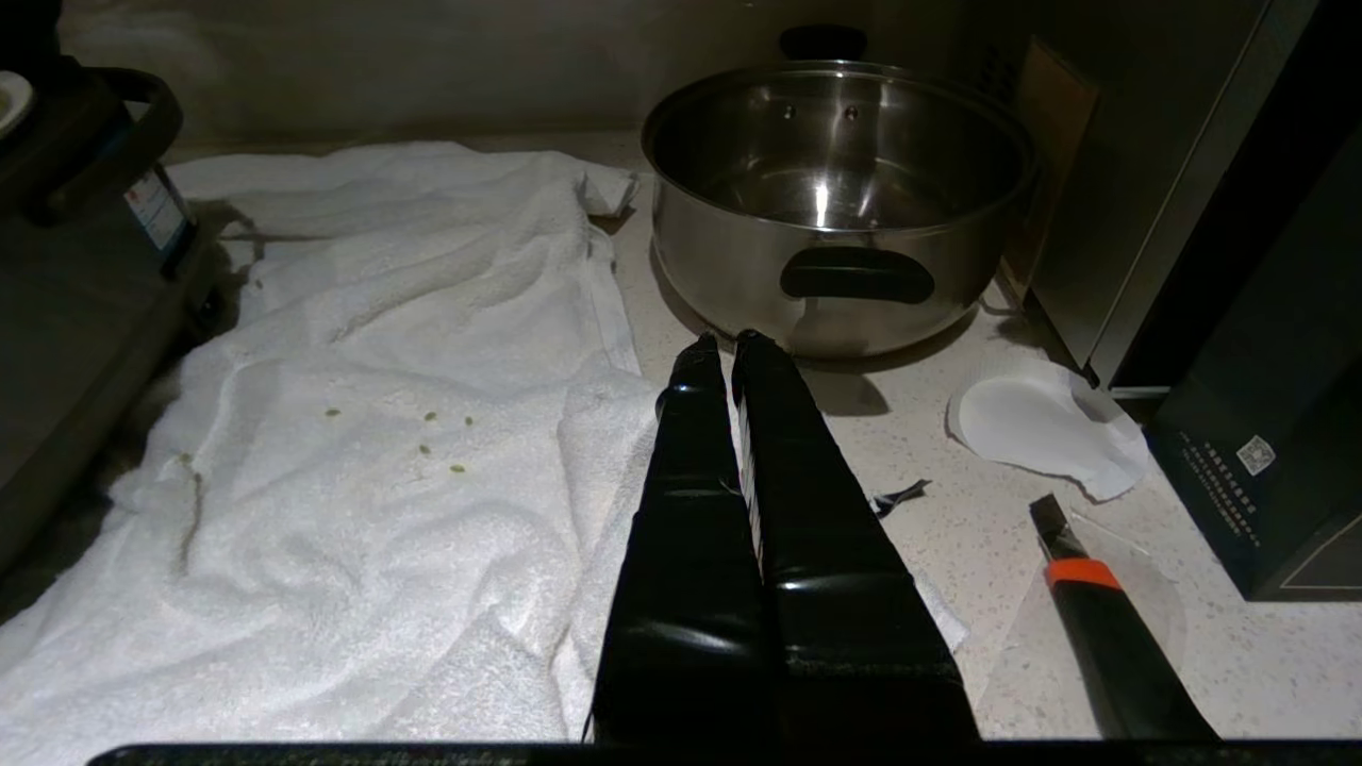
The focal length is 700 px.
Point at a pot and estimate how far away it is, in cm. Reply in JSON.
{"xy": [844, 168], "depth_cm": 56.1}
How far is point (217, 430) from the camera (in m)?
0.414
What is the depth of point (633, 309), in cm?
51.5
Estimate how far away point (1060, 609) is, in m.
0.345
